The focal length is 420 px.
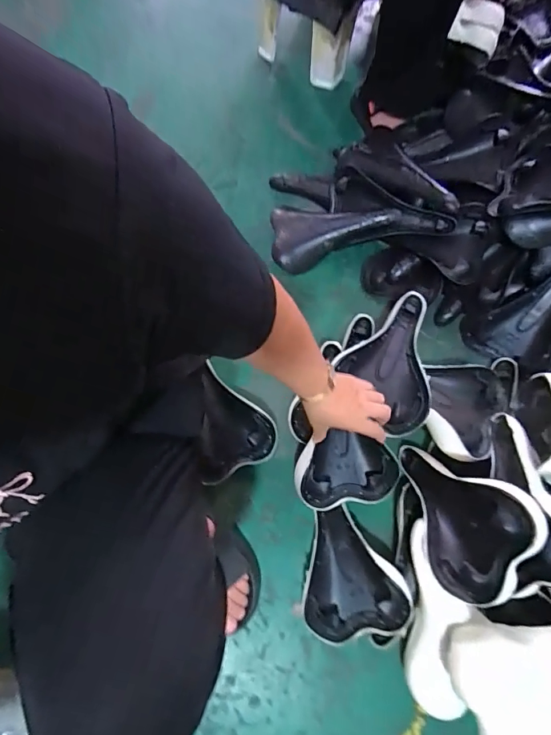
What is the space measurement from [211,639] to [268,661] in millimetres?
409

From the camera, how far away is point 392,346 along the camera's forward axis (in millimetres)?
719

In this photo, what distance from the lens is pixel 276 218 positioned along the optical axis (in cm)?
87.8

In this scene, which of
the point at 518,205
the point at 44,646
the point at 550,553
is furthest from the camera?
the point at 518,205

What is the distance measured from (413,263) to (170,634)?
0.729 m

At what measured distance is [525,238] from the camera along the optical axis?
751 mm

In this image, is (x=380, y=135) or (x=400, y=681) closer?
(x=400, y=681)

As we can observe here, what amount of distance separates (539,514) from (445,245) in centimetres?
52.4

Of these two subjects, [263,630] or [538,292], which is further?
[538,292]

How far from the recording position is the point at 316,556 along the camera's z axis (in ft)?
2.258

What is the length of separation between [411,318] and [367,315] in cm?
9.1

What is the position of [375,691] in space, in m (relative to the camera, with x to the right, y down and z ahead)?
(0.157, 0.507, 0.663)

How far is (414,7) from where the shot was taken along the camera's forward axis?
0.759 metres

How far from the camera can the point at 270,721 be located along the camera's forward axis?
645 millimetres

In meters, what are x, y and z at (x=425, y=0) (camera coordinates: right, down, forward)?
(0.260, -0.638, 0.737)

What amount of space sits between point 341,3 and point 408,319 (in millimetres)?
634

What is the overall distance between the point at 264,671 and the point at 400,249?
77.6 centimetres

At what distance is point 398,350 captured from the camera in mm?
720

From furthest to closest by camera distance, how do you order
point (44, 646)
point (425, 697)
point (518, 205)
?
point (518, 205) → point (425, 697) → point (44, 646)

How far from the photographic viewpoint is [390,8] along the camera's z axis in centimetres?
77.9

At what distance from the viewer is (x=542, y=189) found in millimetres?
729

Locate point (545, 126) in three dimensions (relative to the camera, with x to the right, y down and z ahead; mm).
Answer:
(506, -452, 795)

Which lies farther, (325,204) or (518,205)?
(325,204)
